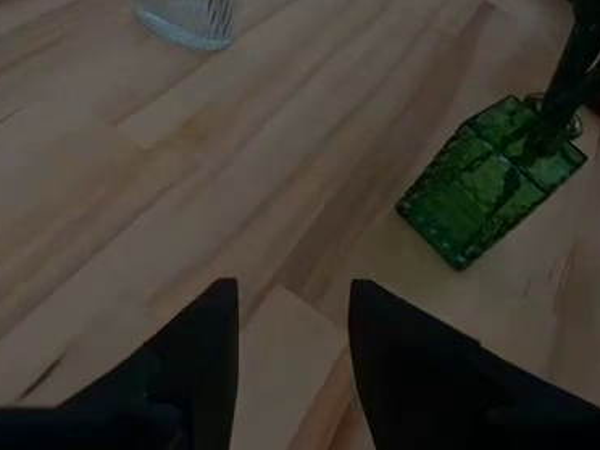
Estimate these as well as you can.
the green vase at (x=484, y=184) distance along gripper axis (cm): 15
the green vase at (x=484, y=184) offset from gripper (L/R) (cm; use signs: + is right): +11
